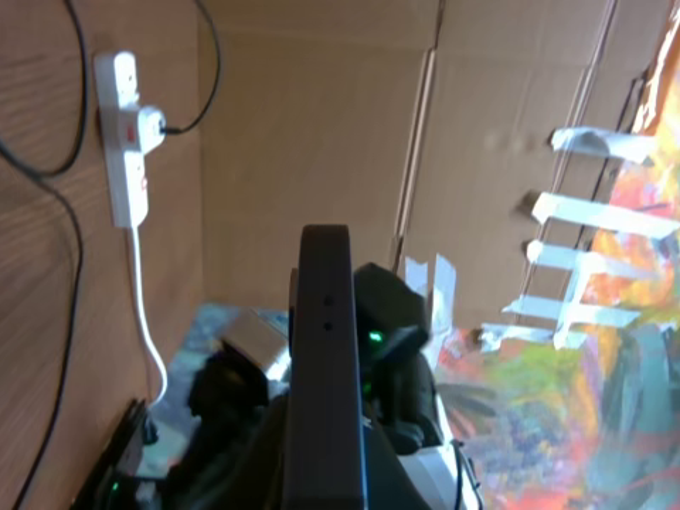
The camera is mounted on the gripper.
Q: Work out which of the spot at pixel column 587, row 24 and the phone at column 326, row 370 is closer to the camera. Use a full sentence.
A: Between the spot at pixel column 587, row 24 and the phone at column 326, row 370, the lens is nearest to the phone at column 326, row 370.
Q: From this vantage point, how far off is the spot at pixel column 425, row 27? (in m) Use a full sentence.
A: The distance between the lens and the spot at pixel column 425, row 27 is 0.856 meters.
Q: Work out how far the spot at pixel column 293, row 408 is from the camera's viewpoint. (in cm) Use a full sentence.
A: In this image, the depth of the spot at pixel column 293, row 408 is roughly 7.0 centimeters.
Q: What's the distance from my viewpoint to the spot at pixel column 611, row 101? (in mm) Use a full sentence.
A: The range from the camera to the spot at pixel column 611, row 101 is 905 millimeters.
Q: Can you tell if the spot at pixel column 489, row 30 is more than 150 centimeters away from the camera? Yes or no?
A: No.
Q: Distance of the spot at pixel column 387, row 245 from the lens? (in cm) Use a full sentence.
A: The camera sees the spot at pixel column 387, row 245 at a depth of 102.6 centimeters.
